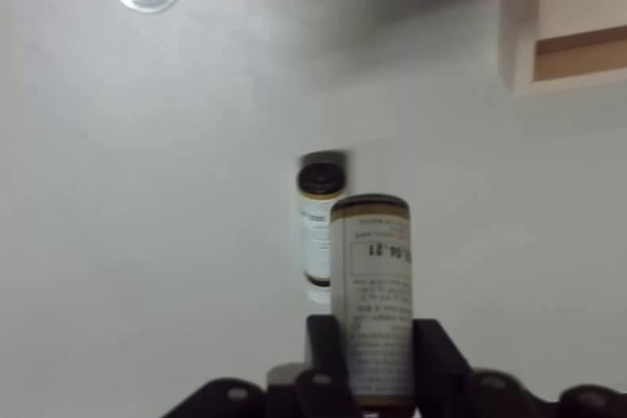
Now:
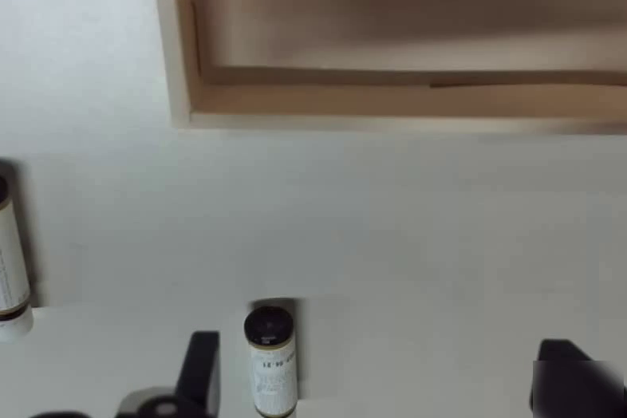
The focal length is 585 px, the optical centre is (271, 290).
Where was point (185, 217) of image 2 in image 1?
[484, 177]
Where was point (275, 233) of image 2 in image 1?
[565, 179]
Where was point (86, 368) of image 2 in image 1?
hidden
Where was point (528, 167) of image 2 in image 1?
out of view
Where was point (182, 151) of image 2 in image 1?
[490, 119]
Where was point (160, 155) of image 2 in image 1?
[471, 125]
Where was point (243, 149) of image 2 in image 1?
[546, 108]
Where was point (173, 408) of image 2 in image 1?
on the gripper
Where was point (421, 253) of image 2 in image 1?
out of view
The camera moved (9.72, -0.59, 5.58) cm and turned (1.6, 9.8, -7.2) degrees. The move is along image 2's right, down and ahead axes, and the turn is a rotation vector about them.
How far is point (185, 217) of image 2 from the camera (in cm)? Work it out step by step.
Same point in image 1: (484, 177)
Lens distortion: small
Without the rotation = (484, 177) rotated by (-1.6, -9.8, 7.2) degrees = (387, 219)
Parallax in x = 387 - 185 = 202 px
Pixels from centre = 387 - 271 = 116 px
Depth = (focal length · move right - pixels from centre · move ahead) / parallax = (585 · 9.72 - 116 · 5.58) / 202 = (5686.2 - 647.28) / 202 = 5038.92 / 202 = 24.9 cm
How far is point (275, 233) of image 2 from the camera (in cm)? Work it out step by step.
Same point in image 1: (565, 179)
Lens distortion: small
Without the rotation = (565, 179) rotated by (-1.6, -9.8, 7.2) degrees = (457, 232)
Parallax in x = 457 - 275 = 182 px
Pixels from centre = 457 - 271 = 186 px
Depth = (focal length · move right - pixels from centre · move ahead) / parallax = (585 · 9.72 - 186 · 5.58) / 182 = (5686.2 - 1037.88) / 182 = 4648.32 / 182 = 25.5 cm
